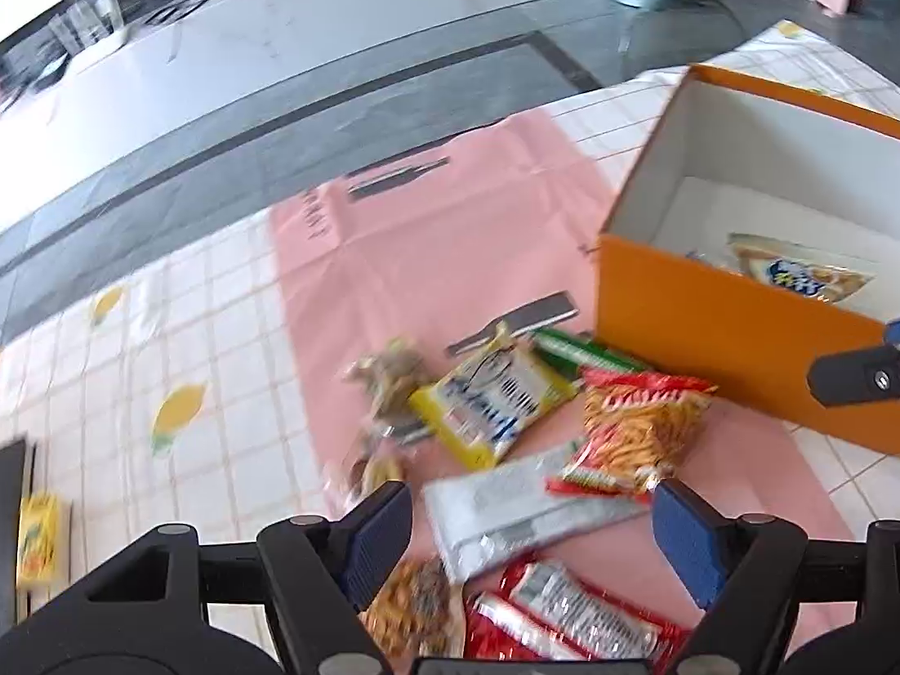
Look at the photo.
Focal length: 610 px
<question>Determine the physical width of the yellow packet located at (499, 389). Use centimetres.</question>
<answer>~8.0 centimetres</answer>
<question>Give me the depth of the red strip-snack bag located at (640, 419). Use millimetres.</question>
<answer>~326 millimetres</answer>
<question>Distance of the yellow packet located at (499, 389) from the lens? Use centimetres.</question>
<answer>~38.0 centimetres</answer>
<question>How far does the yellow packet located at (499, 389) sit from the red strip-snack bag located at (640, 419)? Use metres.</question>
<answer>~0.097 metres</answer>
